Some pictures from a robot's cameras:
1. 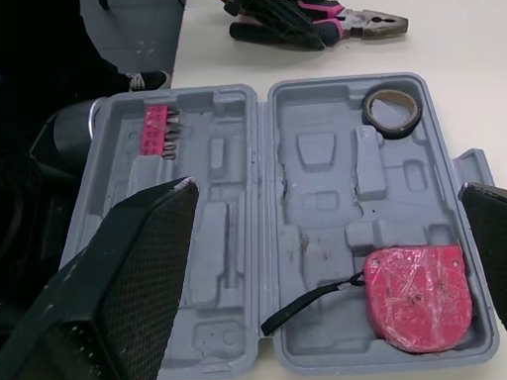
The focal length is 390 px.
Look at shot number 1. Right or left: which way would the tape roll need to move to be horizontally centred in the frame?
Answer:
Left.
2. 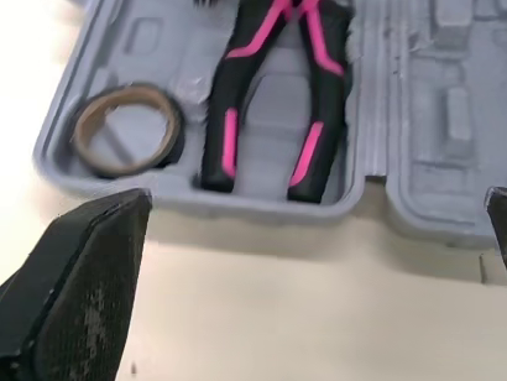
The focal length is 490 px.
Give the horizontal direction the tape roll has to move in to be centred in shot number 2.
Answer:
Right.
